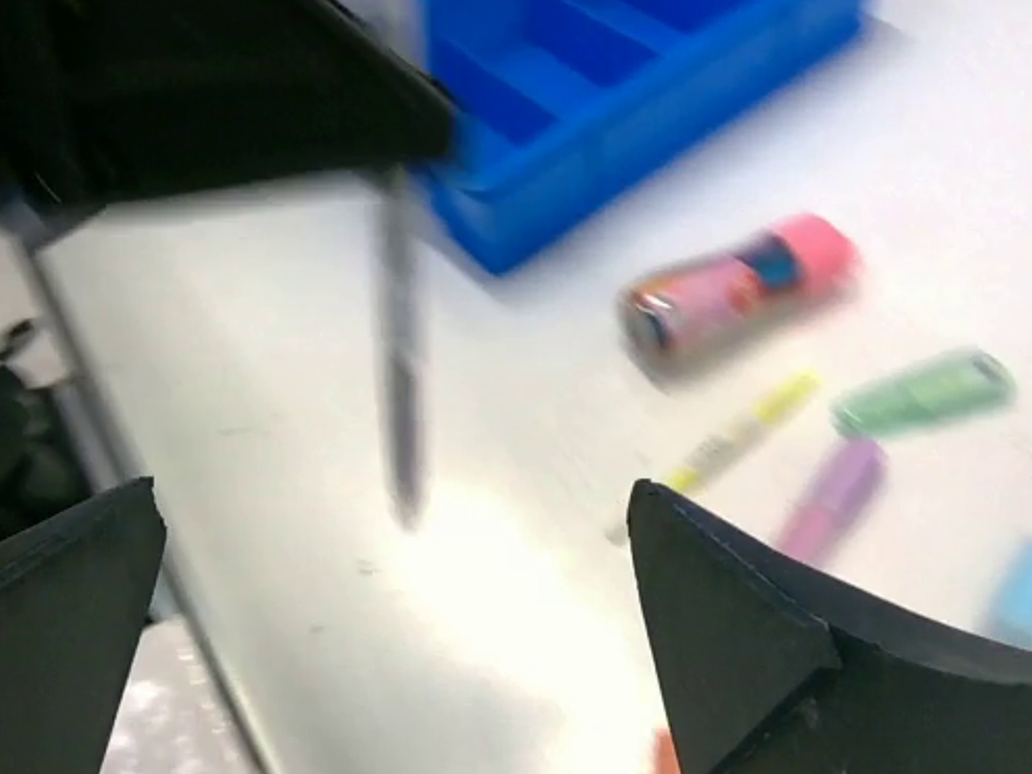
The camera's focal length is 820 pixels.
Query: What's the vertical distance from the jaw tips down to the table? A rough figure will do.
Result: About 27 cm
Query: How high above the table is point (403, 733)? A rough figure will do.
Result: About 0 cm
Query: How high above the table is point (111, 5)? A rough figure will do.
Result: About 33 cm
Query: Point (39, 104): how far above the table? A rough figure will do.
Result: About 32 cm
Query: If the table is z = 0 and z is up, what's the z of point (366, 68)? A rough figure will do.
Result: About 30 cm
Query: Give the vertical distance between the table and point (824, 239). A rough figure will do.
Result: About 4 cm
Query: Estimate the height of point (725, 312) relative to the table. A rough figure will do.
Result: About 3 cm
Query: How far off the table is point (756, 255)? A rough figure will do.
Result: About 4 cm
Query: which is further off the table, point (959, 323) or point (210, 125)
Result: Point (210, 125)
